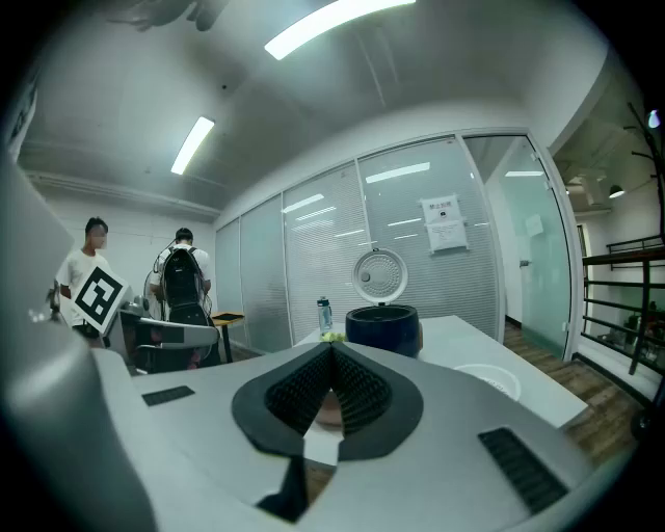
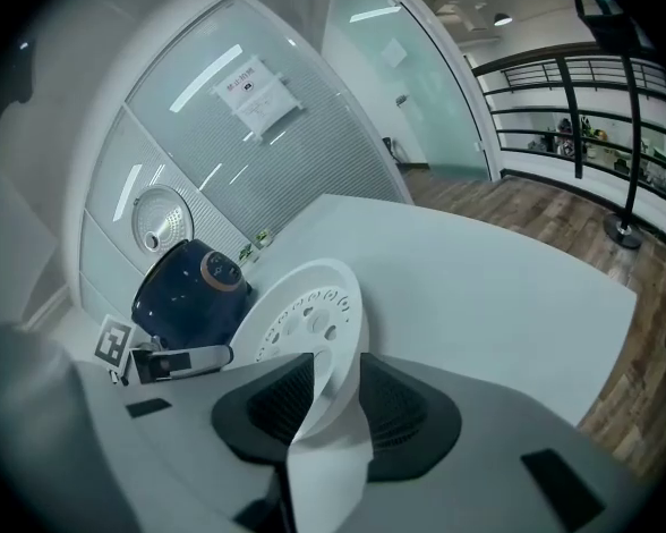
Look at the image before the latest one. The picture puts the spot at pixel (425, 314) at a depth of 1.21 metres.
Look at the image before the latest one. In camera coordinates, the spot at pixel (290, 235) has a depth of 1.97 metres.
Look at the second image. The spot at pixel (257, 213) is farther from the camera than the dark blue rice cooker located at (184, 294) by 0.82 metres.
